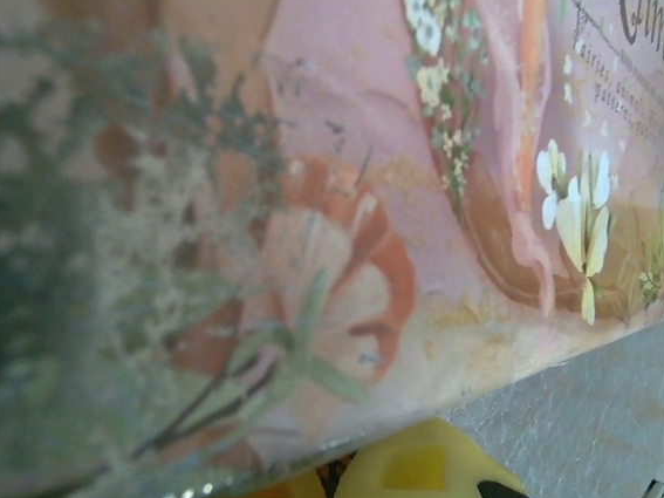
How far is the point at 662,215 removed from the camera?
14.7 centimetres

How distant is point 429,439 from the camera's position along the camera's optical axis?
0.242 feet

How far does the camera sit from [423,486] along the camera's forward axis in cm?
6.8

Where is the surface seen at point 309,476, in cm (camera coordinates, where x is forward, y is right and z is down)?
(6.4, -0.3, 3.2)

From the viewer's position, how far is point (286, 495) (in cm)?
6.1

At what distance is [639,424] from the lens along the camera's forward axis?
518 mm

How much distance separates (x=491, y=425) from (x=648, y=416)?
43.0 centimetres

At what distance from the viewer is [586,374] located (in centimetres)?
36.3

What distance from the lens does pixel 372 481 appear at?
65 mm

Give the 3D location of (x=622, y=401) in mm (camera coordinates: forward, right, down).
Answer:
(453, 288, 151)

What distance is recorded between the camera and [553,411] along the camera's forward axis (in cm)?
31.7

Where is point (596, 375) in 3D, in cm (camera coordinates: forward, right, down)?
(38.4, 22.3, 10.6)

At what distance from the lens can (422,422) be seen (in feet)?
0.26
